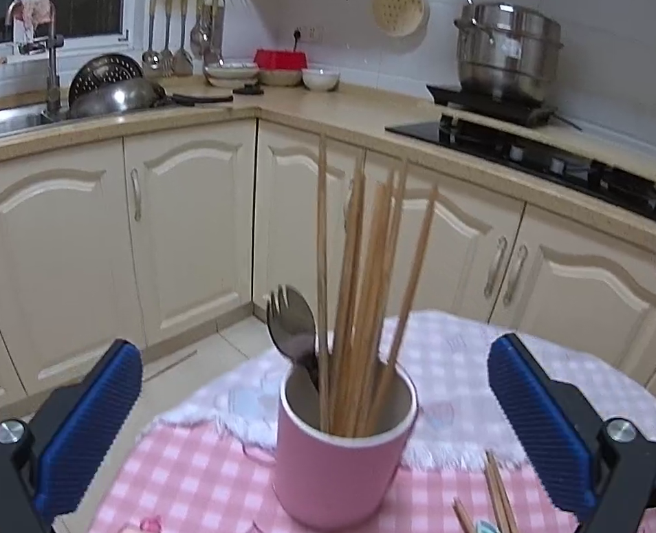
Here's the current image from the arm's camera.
Distance of pixel <383, 283> from the lens? In centimetres, please. No need to be exact.
Answer: 27 cm from the camera.
What's the range from the camera to pixel <96, 153>? In centimetres, please. No need to be exact.
Answer: 87 cm.
What's the distance from my viewpoint to pixel <16, 432>? In centimetres, please. No need to be exact.
Answer: Pixel <16, 432> sits about 6 cm away.
Taking 66 cm as the threshold, is pixel <128, 68> beyond it from the camera? (yes/no)
Answer: Yes
Say the depth of pixel <646, 119>. In centimetres, please. No need to be exact.
Answer: Maybe 94 cm.
I'm checking: pixel <65, 89> further than 49 cm from the camera? (yes/no)
Answer: Yes
Give me the depth of pixel <236, 247>. In centimetres, please. No need to be exact.
Answer: 136 cm or so.
